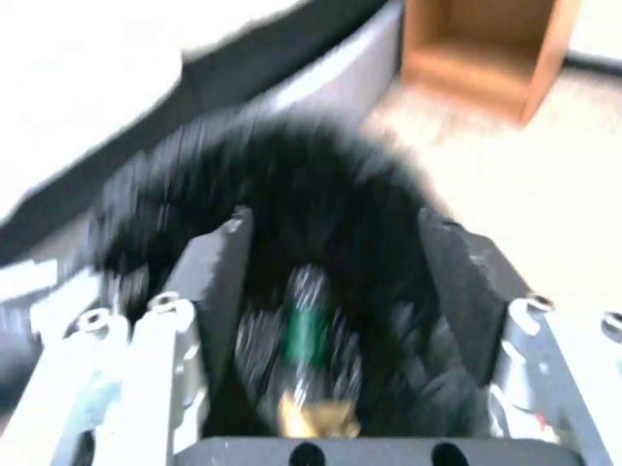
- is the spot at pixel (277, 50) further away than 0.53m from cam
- yes
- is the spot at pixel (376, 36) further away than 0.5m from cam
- yes
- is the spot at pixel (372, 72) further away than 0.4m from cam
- yes
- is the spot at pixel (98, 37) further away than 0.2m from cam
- yes
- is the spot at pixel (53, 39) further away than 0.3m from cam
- yes
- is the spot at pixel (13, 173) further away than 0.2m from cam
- yes
